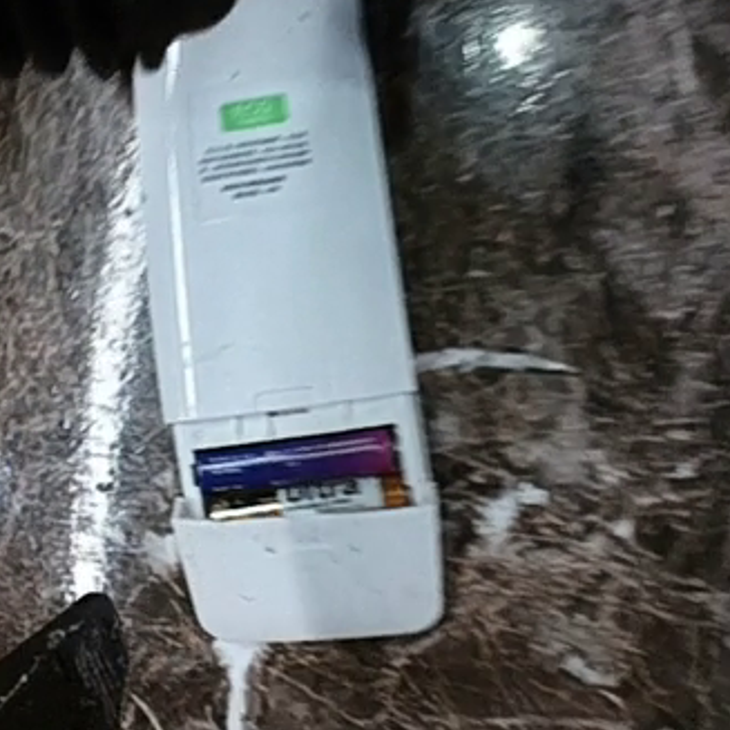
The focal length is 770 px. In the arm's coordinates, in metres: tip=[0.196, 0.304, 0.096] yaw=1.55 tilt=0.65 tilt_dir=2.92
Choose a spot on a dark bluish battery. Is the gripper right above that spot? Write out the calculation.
Dark bluish battery: at (264, 467)
Going straight down, the gripper lands at: (411, 561)
Gap right in the picture ≈ -0.030 m
Gap up in the picture ≈ 0.019 m
Picture right, in the arm's axes = (cos(yaw), sin(yaw)) = (cos(1.55), sin(1.55)) = (0.021, 1.000)
Picture up, in the arm's axes = (-sin(yaw), cos(yaw)) = (-1.000, 0.021)
Move = gap right × picture right + gap up × picture up = -0.030 × (0.021, 1.000) + 0.019 × (-1.000, 0.021) = (-0.020, -0.030) m
New position = tip + move = (0.196, 0.304) + (-0.020, -0.030) = (0.176, 0.274) m
Length of the move = √((-0.020)² + (-0.030)²) = 0.036 m
Lined up (within 0.02 m)? 0.036 ≥ 0.02, so no
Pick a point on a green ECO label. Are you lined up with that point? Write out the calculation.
Green ECO label: at (255, 112)
Going straight down, the gripper lands at: (411, 561)
Gap right in the picture ≈ -0.035 m
Gap up in the picture ≈ 0.095 m
Picture right, in the arm's axes = (cos(yaw), sin(yaw)) = (cos(1.55), sin(1.55)) = (0.021, 1.000)
Picture up, in the arm's axes = (-sin(yaw), cos(yaw)) = (-1.000, 0.021)
Move = gap right × picture right + gap up × picture up = -0.035 × (0.021, 1.000) + 0.095 × (-1.000, 0.021) = (-0.096, -0.033) m
New position = tip + move = (0.196, 0.304) + (-0.096, -0.033) = (0.100, 0.271) m
Length of the move = √((-0.096)² + (-0.033)²) = 0.102 m
Lined up (within 0.02 m)? 0.102 ≥ 0.02, so no
